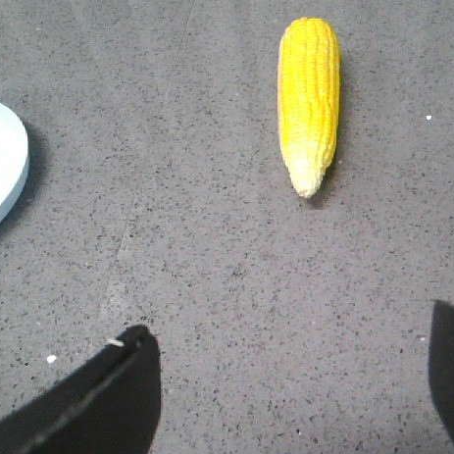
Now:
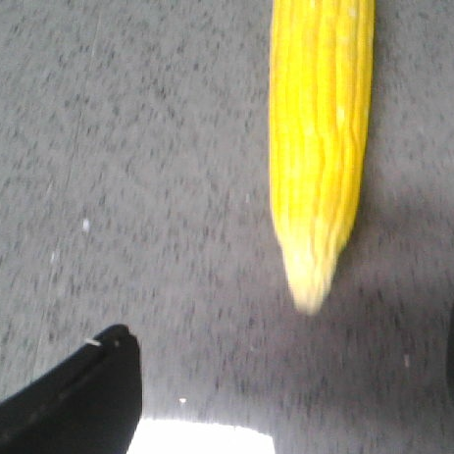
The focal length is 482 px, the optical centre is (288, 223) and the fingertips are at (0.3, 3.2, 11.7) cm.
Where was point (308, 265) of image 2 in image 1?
[305, 167]
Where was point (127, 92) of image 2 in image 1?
[187, 113]
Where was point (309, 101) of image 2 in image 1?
[302, 86]
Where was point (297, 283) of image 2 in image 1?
[298, 179]
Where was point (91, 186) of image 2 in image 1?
[162, 158]
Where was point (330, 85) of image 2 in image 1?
[314, 80]
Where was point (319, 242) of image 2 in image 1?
[311, 155]
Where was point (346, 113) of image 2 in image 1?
[324, 92]
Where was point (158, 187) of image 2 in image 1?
[206, 156]
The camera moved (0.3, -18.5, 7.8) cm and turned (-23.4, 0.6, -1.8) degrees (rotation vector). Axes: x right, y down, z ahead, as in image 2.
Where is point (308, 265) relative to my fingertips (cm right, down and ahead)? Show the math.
In image 1: (305, 167)
Lens distortion: small
Corrected for the turn = (305, 167) rotated by (23.4, -0.6, 1.8) degrees = (307, -55)
Parallax in y = -55 − 265 = -320 px
Pixels from centre = -55 − 223 = -278 px
Depth = (focal length × move down − pixels from centre × move ahead) / parallax = (482 × (-18.5) − (-278) × 7.8) / (-320) = (-8917 − (-2168.4)) / (-320) = -6748.6 / (-320) = 21.1 cm
Right of the camera = (x − centre x) × depth / focal length = (308 − 288) × 21.1 / 482 = 0.9 cm
Down from the camera = (y − centre y) × depth / focal length = (265 − 223) × 21.1 / 482 = 1.8 cm
Offset = (right, down, depth) − fingertips = (0.9, 1.8, 21.1) − (0.3, 3.2, 11.7) = (0.6, -1.4, 9.4) cm
Between the fingers? no
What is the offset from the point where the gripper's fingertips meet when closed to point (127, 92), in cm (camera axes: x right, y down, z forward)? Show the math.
In image 1: (187, 113)
Lens distortion: small
Corrected for the turn = (187, 113) rotated by (23.4, -0.6, 1.8) degrees = (168, -135)
Parallax in y = -135 − 92 = -227 px
Pixels from centre = -135 − 223 = -358 px
Depth = (focal length × move down − pixels from centre × move ahead) / parallax = (482 × (-18.5) − (-358) × 7.8) / (-227) = (-8917 − (-2792.4)) / (-227) = -6124.6 / (-227) = 27.0 cm
Right of the camera = (x − centre x) × depth / focal length = (127 − 288) × 27.0 / 482 = -9.0 cm
Down from the camera = (y − centre y) × depth / focal length = (92 − 223) × 27.0 / 482 = -7.3 cm
Offset = (right, down, depth) − fingertips = (-9.0, -7.3, 27.0) − (0.3, 3.2, 11.7) = (-9.3, -10.5, 15.3) cm
Between the fingers? no
